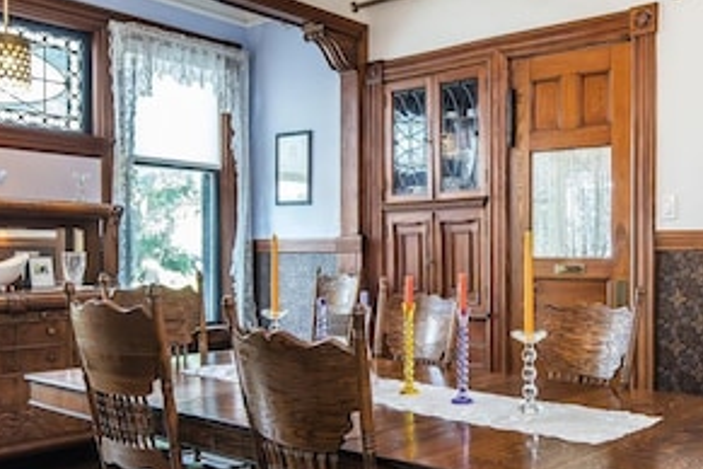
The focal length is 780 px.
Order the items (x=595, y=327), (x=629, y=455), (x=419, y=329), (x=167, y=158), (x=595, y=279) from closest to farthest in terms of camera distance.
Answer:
(x=629, y=455) < (x=595, y=327) < (x=419, y=329) < (x=595, y=279) < (x=167, y=158)

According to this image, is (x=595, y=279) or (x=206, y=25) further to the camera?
(x=206, y=25)

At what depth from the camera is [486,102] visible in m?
4.52

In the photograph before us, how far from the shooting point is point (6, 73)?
14.7 feet

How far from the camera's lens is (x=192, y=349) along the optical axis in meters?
5.28

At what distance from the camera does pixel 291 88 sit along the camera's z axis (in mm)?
5807

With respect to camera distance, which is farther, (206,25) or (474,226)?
(206,25)

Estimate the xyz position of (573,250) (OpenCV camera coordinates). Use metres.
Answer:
(1.20, 0.08, 4.09)

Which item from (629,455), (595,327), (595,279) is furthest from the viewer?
(595,279)

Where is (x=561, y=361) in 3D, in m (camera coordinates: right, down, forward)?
(0.74, 0.45, 2.67)

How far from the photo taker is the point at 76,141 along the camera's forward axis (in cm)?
524

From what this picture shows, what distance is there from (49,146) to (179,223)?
1.00 metres

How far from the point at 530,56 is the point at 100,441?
9.86ft

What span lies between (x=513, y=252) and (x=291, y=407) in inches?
113

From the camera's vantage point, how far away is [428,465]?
1608 millimetres

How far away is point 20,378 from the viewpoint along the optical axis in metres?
4.28

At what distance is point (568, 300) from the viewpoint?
4099 mm

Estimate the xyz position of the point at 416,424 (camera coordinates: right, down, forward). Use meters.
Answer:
(0.17, 0.49, 2.00)

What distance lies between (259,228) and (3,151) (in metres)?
1.73

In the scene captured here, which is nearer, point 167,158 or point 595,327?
point 595,327

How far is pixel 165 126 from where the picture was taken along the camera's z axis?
18.7ft

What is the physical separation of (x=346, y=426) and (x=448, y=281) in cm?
319

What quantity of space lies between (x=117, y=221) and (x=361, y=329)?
385 cm
